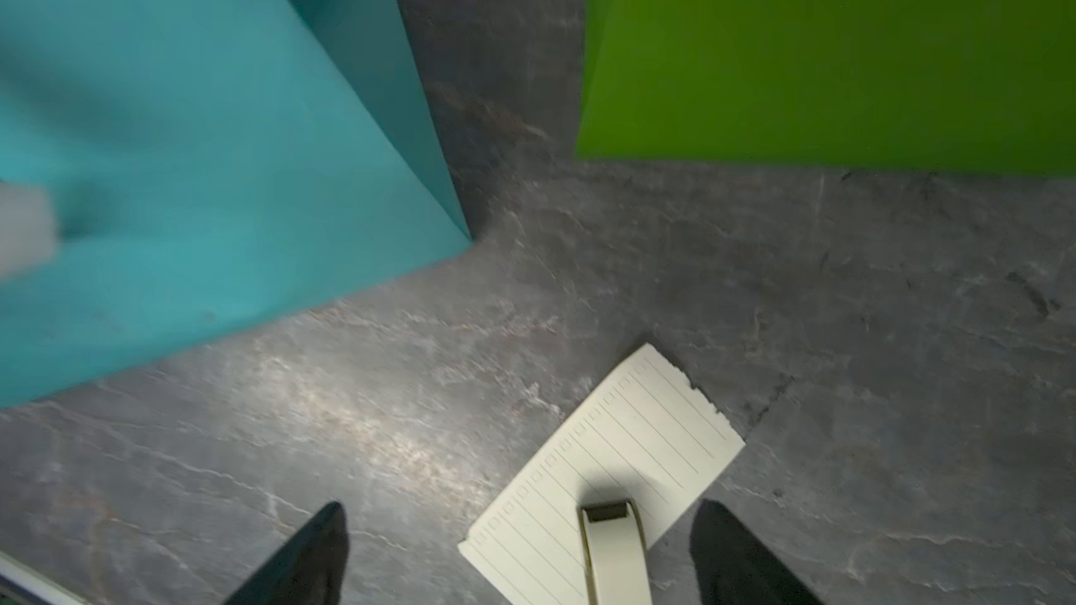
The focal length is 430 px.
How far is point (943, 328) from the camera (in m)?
0.207
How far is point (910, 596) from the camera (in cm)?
21.0
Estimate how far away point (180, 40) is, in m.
0.062
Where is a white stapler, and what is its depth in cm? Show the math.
Pixel: (620, 569)
Edges: (589, 596), (650, 587)
Span in the image = sqrt((650 - 589)^2 + (596 - 587)^2) = 62 px
Actual span: about 2.7 cm
Depth = focal length * actual span / span in the image = 430 * 2.7 / 62 = 18.7 cm
